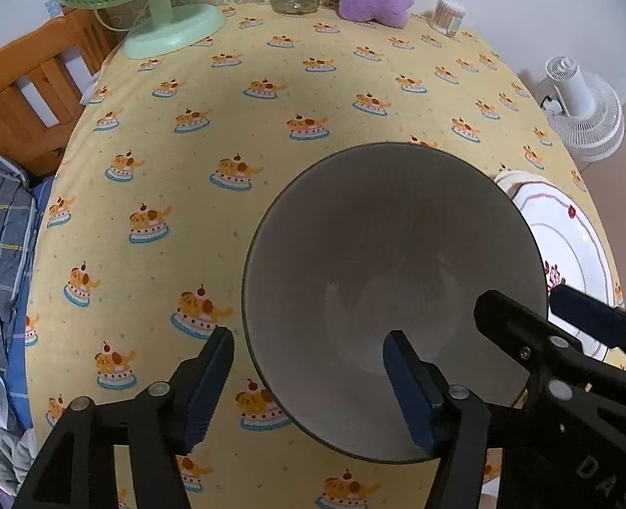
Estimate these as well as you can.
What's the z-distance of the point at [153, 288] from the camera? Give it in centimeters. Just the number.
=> 18.9
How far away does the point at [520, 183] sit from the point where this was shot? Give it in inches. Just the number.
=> 7.9
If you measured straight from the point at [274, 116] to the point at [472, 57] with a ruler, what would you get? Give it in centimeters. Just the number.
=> 39.9
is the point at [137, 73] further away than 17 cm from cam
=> Yes
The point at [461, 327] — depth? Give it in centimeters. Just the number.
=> 13.6
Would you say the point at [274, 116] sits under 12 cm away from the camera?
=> No
